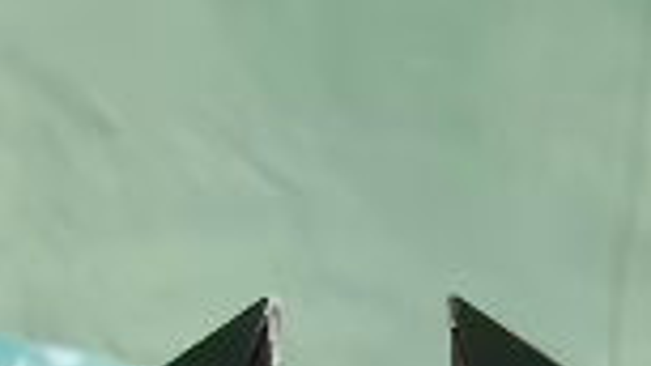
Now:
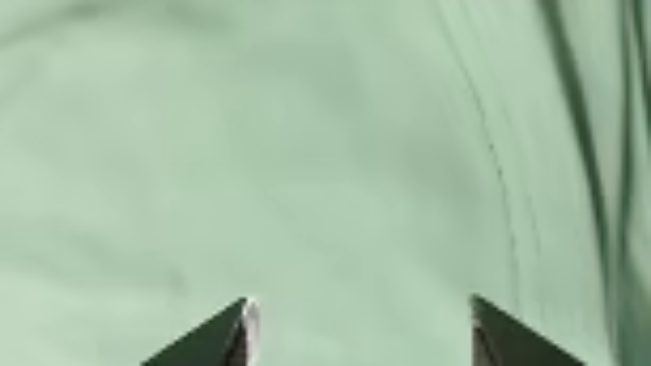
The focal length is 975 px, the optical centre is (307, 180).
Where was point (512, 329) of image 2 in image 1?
on the gripper
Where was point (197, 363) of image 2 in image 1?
on the gripper
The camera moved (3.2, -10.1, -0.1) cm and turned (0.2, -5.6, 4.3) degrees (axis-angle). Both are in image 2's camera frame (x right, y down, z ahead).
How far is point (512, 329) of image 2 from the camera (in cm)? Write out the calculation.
Same point in image 1: it moves with the camera, so can't triangulate
Depth ≈ 15.1 cm
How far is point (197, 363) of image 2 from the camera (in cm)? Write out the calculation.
Same point in image 1: it moves with the camera, so can't triangulate
Depth ≈ 14.1 cm
